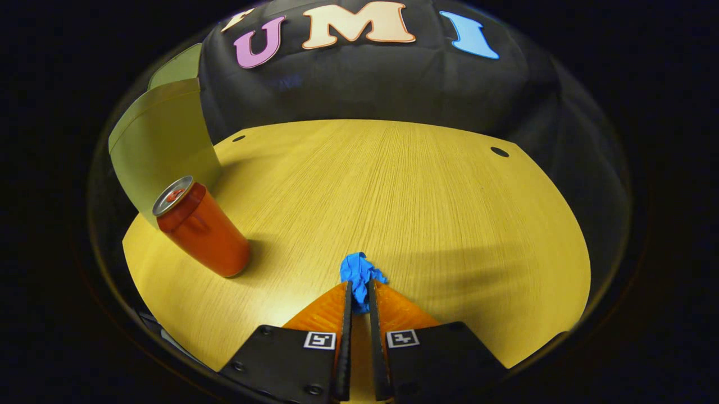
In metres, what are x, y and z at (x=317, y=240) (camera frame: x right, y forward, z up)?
(-0.040, 0.188, -0.024)

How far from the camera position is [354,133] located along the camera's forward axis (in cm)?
40.3

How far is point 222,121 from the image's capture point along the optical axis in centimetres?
54.4

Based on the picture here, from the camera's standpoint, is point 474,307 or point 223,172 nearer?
point 474,307

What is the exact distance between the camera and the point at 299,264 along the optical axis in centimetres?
16.9

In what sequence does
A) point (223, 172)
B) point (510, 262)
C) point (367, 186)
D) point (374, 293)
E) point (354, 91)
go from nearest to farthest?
point (374, 293)
point (510, 262)
point (367, 186)
point (223, 172)
point (354, 91)

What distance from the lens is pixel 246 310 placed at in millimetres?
129

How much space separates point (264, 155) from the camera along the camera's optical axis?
35.3 centimetres

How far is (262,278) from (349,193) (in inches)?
6.19

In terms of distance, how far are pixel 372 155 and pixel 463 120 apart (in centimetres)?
36.7

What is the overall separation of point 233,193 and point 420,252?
296 millimetres

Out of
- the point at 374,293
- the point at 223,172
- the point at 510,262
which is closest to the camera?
the point at 374,293

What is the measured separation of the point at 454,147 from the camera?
1.126 ft

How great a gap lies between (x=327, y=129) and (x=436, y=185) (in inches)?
13.59

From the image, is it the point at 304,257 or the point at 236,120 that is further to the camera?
the point at 236,120

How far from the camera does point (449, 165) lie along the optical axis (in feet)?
0.932

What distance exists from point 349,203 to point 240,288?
0.168m

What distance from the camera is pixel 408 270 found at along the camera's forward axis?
159 millimetres

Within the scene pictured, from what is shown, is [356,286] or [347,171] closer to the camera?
[356,286]

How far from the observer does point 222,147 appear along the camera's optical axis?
46.8 cm

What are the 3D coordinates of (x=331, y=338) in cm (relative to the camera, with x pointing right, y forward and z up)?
(-1.1, 6.5, -6.0)

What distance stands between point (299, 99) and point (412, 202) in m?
0.564

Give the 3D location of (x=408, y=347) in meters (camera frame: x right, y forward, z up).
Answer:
(0.022, 0.056, -0.060)
